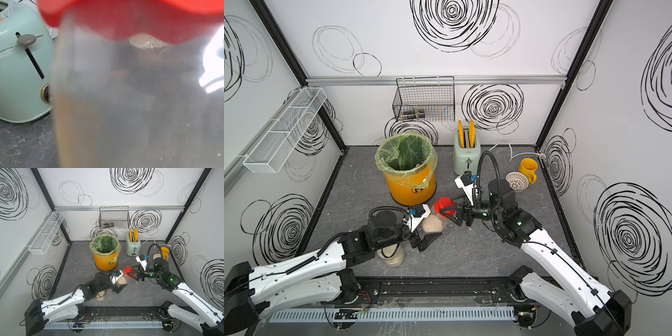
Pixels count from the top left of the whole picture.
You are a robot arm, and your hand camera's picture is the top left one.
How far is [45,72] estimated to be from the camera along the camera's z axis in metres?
0.451

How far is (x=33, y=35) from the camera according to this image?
0.423 metres

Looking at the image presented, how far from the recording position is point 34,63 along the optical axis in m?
0.433

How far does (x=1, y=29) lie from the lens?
1.318 feet

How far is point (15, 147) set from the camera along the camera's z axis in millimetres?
448

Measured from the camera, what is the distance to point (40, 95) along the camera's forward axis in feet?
1.488

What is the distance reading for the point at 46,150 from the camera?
426mm

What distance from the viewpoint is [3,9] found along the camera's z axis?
0.469m
